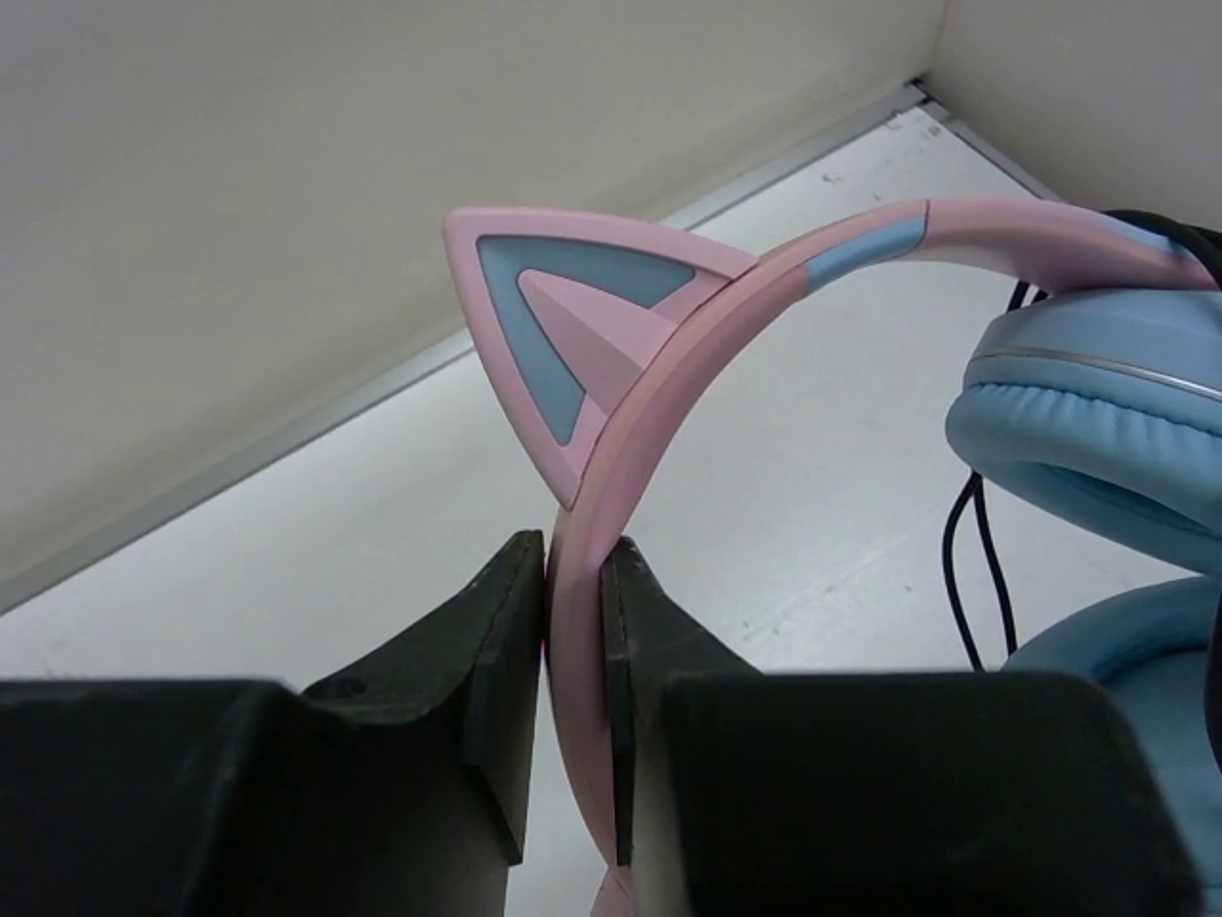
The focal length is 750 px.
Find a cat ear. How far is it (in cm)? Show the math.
Pixel: (575, 297)
Edges: (447, 219), (644, 370)
Size in pixels = √((644 - 447)² + (370 - 219)²) = 248 px
True size ≈ 4.0 cm
Distance = focal length · true size / size in pixels = 750 · 4.0 / 248 = 12.1 cm
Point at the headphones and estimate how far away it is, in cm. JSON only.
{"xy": [604, 319], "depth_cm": 12.5}
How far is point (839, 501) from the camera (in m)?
0.49
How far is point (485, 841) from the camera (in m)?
0.07
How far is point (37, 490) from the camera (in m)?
0.51
